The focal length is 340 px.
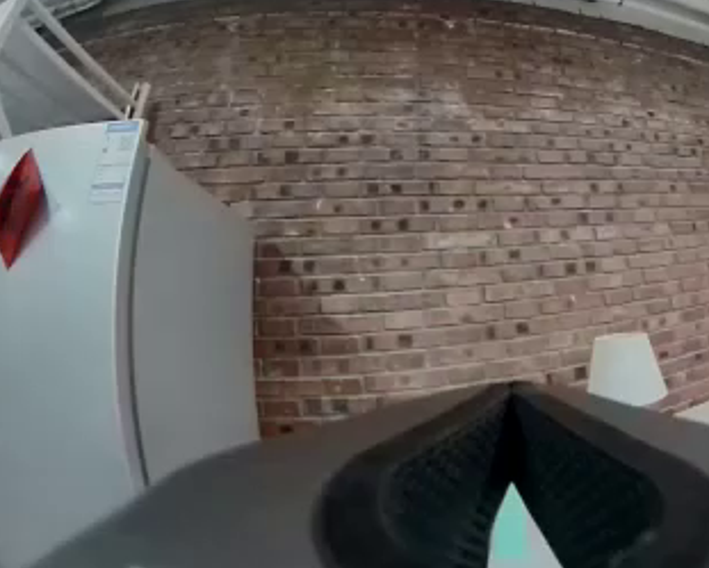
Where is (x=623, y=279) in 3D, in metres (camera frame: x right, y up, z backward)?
(0.888, -0.016, -0.924)

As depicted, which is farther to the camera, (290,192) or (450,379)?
(290,192)

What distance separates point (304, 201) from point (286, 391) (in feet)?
1.81

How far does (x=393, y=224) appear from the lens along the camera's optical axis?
3.443 feet

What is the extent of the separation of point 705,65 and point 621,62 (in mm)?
676

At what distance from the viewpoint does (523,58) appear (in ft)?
3.42

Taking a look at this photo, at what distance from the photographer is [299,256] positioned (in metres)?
1.08

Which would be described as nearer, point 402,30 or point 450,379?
point 450,379

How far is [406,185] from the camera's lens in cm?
105.2

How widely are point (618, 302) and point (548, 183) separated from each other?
0.49 meters

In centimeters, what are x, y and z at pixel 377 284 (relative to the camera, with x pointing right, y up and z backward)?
(6.5, -0.1, -104.1)

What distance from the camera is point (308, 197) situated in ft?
3.58

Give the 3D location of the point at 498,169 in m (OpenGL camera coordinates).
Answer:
(0.452, 0.374, -1.018)

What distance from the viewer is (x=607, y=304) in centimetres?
92.9

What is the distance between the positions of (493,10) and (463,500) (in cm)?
162.5

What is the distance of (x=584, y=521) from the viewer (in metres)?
0.07

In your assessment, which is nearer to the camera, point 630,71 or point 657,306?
point 657,306

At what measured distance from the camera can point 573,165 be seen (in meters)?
0.98

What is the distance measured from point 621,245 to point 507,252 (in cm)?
43.9

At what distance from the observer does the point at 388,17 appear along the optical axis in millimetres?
1124

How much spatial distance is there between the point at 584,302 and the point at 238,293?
101.7 cm
